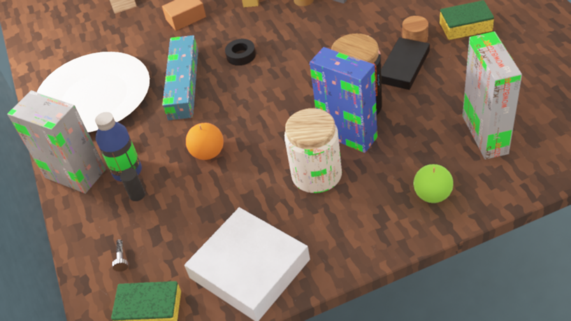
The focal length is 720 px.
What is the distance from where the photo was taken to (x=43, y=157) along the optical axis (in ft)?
3.909

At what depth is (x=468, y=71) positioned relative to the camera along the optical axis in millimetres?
1143

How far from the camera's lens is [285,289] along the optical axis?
3.432ft

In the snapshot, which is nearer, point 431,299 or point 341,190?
point 341,190

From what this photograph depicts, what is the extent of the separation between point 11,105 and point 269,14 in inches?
41.49

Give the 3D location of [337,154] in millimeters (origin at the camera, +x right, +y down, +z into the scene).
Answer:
(81, -9, 1117)

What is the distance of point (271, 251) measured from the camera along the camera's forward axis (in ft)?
3.442

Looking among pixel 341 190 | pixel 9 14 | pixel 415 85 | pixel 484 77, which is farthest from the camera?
pixel 9 14

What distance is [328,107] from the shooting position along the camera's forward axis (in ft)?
3.849

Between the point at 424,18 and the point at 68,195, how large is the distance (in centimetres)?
72.7

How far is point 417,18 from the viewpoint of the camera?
1.360 meters

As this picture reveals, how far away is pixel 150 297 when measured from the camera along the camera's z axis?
3.391 feet

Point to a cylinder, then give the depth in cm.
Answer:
[132,185], 116.3 cm

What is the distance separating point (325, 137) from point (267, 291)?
0.243 metres

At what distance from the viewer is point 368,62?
115.0cm

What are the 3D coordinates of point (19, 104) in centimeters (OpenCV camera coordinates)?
(-42.6, -8.9, 114.6)

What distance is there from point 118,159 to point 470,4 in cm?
72.3

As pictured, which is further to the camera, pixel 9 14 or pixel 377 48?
pixel 9 14

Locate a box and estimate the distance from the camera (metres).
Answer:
(404, 63), 1.305 metres
